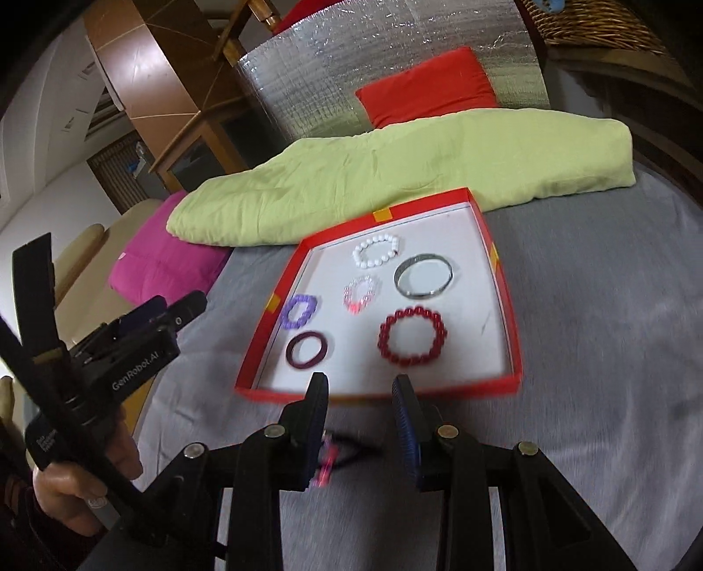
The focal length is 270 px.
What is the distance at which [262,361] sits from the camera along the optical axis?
300 millimetres

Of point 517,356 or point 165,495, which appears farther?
point 517,356

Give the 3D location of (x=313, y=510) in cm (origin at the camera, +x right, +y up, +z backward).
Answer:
(-3.3, -15.7, -16.6)

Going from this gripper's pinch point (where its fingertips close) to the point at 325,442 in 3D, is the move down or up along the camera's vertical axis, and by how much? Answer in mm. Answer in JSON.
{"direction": "down", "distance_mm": 71}

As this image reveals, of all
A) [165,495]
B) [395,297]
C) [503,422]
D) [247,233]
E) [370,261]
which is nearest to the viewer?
[165,495]

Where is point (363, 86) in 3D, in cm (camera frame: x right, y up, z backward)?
(2.3, 74.0, -67.1)

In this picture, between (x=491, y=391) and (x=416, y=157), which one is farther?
(x=416, y=157)

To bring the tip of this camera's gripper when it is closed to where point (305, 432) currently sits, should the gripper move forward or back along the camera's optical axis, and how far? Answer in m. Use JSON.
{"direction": "back", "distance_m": 0.048}

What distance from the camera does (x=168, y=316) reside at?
0.495 ft

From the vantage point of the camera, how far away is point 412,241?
1.065 ft

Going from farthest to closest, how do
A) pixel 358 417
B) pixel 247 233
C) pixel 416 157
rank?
pixel 247 233 > pixel 416 157 > pixel 358 417

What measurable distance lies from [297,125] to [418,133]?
2.318ft

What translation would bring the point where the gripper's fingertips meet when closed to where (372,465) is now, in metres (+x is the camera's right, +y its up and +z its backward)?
(0.011, -0.079, -0.046)

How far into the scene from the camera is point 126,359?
0.10 meters

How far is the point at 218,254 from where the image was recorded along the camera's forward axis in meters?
0.55

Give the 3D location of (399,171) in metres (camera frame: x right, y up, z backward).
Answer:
(0.063, 0.201, -0.354)

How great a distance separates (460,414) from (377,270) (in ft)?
0.64

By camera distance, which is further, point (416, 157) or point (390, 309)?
point (416, 157)

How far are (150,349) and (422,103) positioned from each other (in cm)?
86.0

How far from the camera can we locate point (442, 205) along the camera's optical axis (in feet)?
1.09

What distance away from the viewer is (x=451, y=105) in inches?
22.40

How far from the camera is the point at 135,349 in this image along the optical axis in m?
0.10

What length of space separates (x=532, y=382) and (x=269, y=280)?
403 mm

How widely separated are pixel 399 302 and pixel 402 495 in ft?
0.59

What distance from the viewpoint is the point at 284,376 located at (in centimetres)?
27.1

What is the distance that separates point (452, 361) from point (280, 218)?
1.137 ft

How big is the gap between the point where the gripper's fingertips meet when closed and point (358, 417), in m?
0.10
